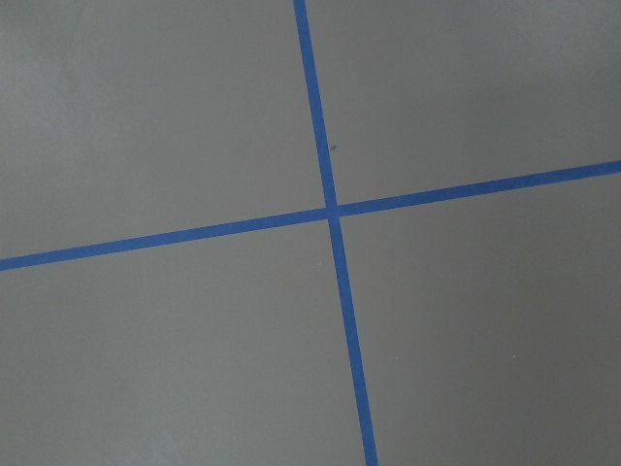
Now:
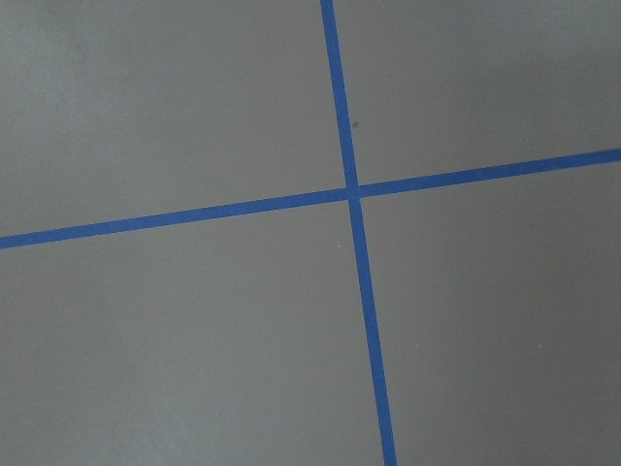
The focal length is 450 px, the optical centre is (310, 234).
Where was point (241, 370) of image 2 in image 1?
[227, 385]
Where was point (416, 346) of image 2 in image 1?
[396, 358]
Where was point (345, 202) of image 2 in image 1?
[325, 221]
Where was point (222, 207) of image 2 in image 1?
[208, 228]
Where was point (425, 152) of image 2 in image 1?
[400, 173]
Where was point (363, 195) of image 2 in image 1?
[342, 214]
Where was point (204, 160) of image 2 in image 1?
[190, 184]
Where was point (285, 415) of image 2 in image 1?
[271, 428]
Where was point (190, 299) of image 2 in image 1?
[178, 317]
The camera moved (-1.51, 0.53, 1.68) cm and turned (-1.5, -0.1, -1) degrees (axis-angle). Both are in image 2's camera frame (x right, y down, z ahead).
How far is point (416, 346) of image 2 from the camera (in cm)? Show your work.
Match in image 1: (396, 358)
Lens distortion: small
Corrected for the turn = (396, 358) rotated by (1.5, 0.1, 1) degrees = (394, 347)
Shift in x = 394 − 416 = -22 px
Pixels from centre = 394 − 310 = 84 px
Depth = (focal length × move right − pixels from centre × move ahead) ÷ shift = (450 × (-1.51) − 84 × 1.68) ÷ (-22) = (-679.5 − 141.12) ÷ (-22) = -820.62 ÷ (-22) = 37.3 cm
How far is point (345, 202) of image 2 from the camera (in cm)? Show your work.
Match in image 1: (325, 221)
Lens distortion: small
Corrected for the turn = (325, 221) rotated by (1.5, 0.1, 1) degrees = (326, 209)
Shift in x = 326 − 345 = -19 px
Pixels from centre = 326 − 310 = 16 px
Depth = (focal length × move right − pixels from centre × move ahead) ÷ shift = (450 × (-1.51) − 16 × 1.68) ÷ (-19) = (-679.5 − 26.88) ÷ (-19) = -706.38 ÷ (-19) = 37.2 cm
